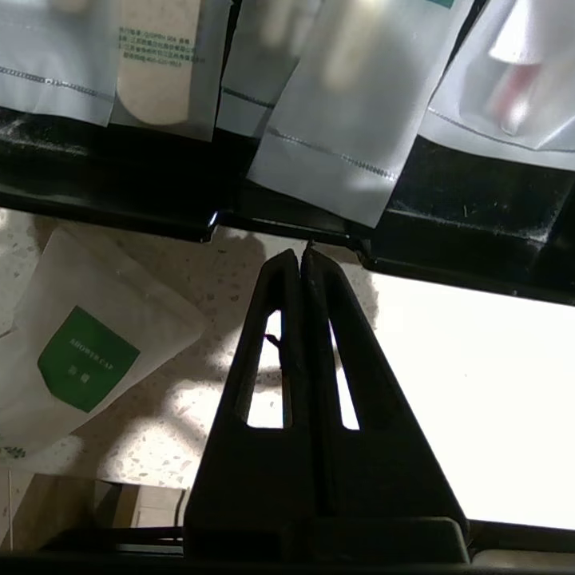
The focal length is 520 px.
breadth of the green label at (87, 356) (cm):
3
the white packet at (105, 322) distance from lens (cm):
18
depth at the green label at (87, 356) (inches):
7
